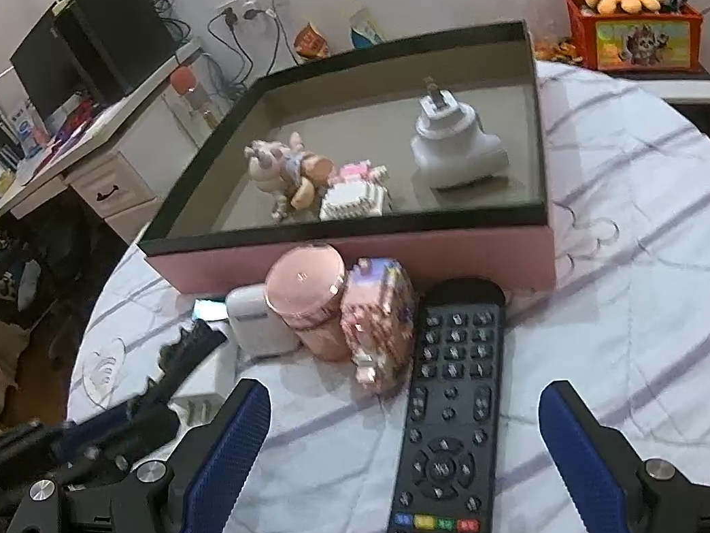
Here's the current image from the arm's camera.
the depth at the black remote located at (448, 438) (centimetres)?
Its depth is about 17.1 centimetres.

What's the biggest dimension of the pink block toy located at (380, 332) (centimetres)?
6.3 centimetres.

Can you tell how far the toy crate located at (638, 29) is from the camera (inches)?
Depth: 29.3 inches.

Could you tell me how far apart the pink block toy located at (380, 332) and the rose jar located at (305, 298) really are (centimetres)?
approx 4.2 centimetres

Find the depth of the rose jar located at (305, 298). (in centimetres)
Looks like 19.9 centimetres.

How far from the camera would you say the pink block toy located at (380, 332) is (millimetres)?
185 millimetres or so.

